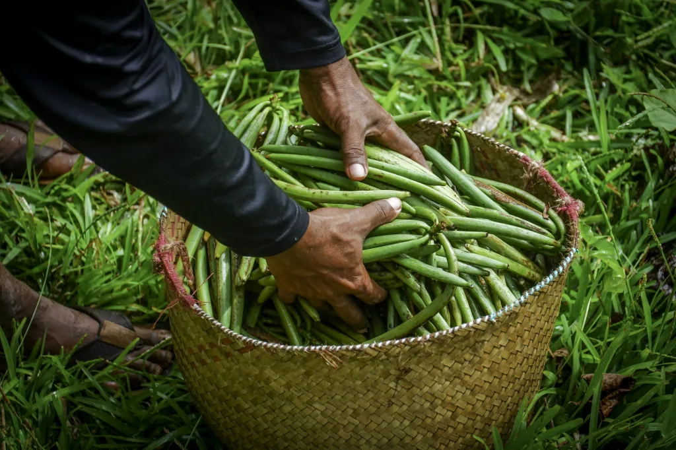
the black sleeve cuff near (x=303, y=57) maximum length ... 100 millimeters
